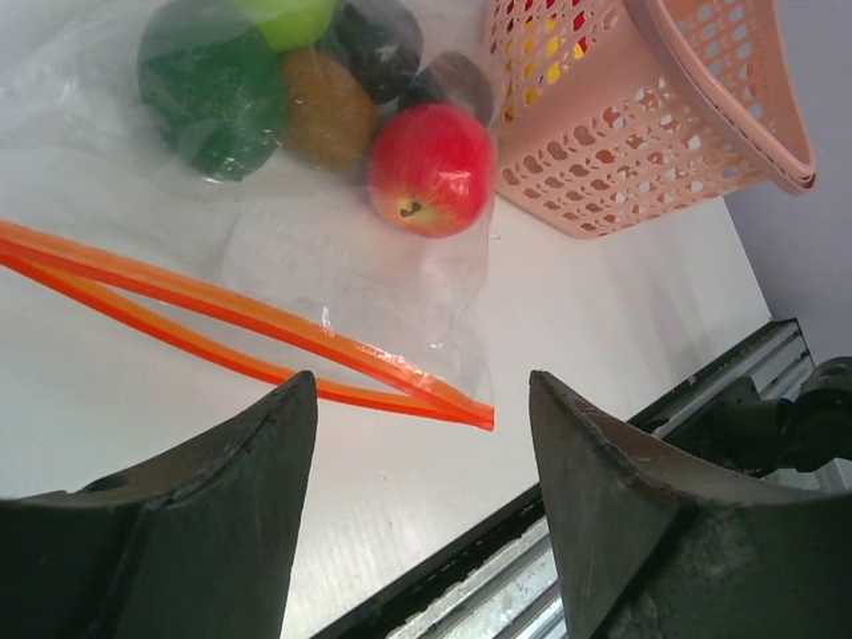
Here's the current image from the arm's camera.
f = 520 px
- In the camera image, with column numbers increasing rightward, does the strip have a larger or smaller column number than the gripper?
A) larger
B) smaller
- B
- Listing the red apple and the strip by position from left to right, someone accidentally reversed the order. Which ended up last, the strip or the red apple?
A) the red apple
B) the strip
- B
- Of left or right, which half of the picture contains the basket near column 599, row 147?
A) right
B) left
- A
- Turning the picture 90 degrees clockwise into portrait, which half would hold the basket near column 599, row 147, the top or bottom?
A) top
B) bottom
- B
